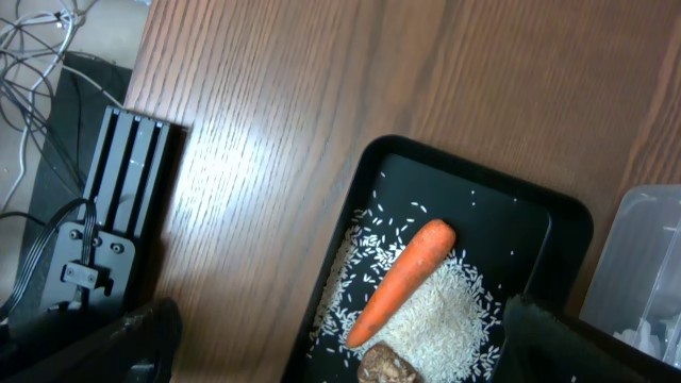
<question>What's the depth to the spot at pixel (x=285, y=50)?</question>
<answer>Estimated at 300 millimetres.</answer>
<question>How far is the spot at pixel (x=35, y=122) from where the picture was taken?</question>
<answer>I'd say 1081 millimetres.</answer>
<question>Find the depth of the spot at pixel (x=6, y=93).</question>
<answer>It's 1079 millimetres away.</answer>
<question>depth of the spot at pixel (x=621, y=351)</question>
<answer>Depth: 62 millimetres.</answer>
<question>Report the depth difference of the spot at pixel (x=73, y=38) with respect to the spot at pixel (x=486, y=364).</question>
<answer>Roughly 757 millimetres farther from the camera.</answer>
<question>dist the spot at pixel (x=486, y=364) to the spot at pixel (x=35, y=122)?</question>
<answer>~1397 millimetres</answer>
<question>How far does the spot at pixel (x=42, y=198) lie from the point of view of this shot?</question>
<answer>I'd estimate 1093 millimetres.</answer>
